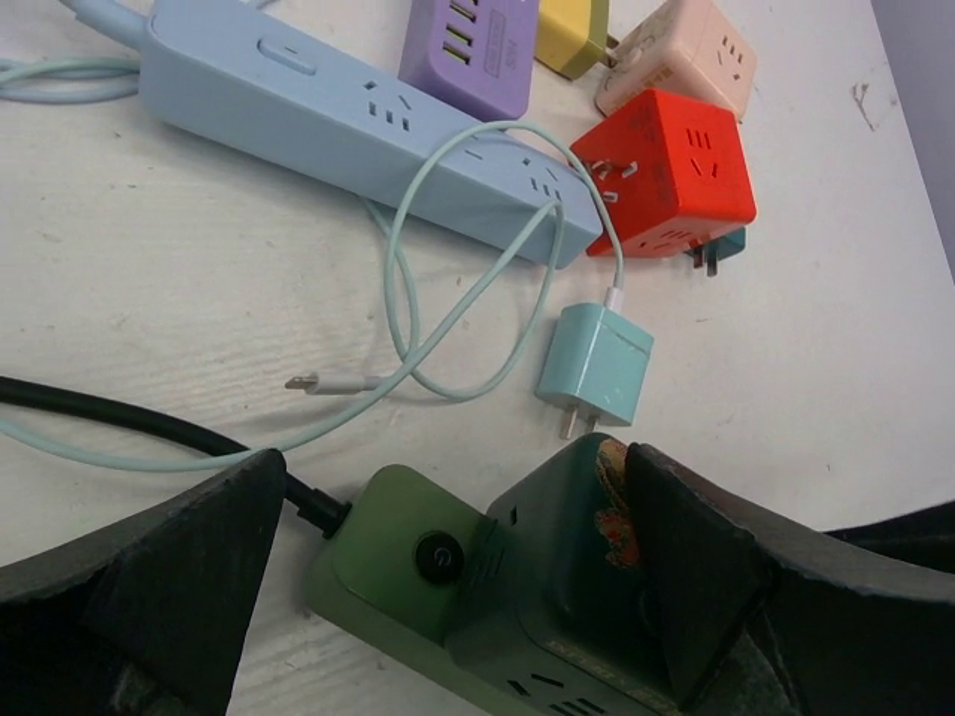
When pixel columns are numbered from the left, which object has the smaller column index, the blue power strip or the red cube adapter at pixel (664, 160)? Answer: the blue power strip
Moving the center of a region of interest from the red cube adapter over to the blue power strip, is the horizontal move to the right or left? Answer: left
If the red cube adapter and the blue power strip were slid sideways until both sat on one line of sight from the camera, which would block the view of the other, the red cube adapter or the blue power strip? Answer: the blue power strip
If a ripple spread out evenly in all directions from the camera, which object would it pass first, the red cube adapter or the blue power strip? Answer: the blue power strip
